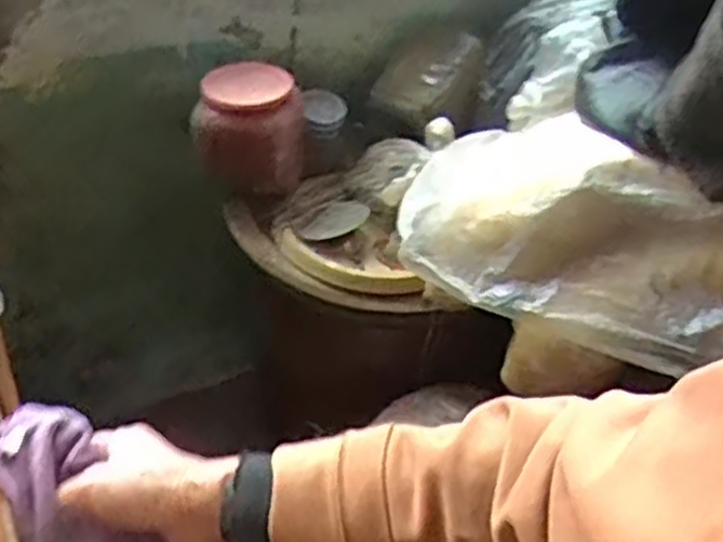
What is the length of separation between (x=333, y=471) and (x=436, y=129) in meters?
0.777

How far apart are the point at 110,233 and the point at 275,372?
0.403 meters

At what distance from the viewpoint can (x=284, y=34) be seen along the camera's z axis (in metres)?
1.227

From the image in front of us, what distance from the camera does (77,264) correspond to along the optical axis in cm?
142.2

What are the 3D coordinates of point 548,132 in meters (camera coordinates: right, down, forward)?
(0.235, -0.174, 1.018)

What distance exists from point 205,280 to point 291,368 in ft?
0.772

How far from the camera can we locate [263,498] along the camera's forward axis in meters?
0.424

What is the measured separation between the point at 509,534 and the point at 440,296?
66.0cm

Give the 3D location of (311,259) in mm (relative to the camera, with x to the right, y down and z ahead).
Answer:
(-66, -16, 1078)

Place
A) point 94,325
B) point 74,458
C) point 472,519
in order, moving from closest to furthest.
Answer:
point 472,519 → point 74,458 → point 94,325

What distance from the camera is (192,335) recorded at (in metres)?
1.520

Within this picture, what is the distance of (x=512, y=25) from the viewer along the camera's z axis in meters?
1.218

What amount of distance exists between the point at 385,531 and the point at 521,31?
0.981 meters

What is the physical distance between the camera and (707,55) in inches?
29.22

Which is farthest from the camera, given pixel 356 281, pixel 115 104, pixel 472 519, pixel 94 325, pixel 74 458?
pixel 94 325

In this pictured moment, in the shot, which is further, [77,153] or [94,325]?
[94,325]

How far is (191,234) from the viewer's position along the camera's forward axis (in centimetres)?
139.1

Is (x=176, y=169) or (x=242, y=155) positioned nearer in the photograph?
(x=242, y=155)

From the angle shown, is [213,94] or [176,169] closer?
[213,94]

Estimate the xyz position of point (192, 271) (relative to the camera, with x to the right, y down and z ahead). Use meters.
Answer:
(-0.299, 0.000, 1.441)

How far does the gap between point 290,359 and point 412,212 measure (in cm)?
62.2

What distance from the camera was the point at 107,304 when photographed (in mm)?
1476

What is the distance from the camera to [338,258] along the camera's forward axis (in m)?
1.072
